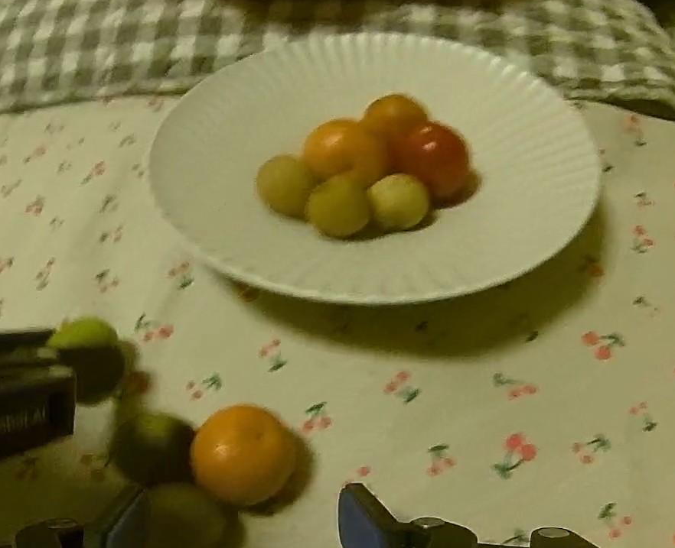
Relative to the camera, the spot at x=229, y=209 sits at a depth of 253 millimetres.
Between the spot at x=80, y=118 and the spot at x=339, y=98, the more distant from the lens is the spot at x=80, y=118.
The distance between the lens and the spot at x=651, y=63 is 317 millimetres.
